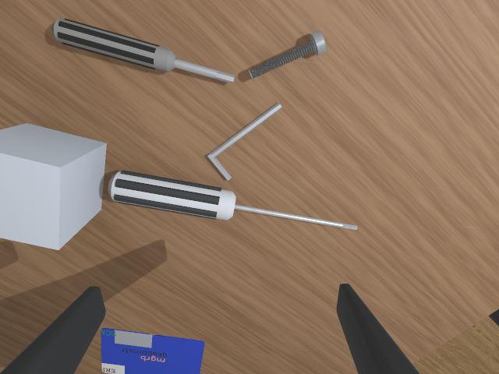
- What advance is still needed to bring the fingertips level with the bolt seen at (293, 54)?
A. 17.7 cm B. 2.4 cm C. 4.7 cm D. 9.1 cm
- D
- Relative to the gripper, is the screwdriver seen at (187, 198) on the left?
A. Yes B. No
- A
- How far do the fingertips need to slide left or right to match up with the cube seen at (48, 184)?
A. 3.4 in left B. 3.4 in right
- A
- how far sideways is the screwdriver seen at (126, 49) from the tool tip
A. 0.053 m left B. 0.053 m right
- A
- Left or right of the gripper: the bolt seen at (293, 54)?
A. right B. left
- A
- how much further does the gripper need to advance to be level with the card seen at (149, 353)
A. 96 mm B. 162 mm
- A
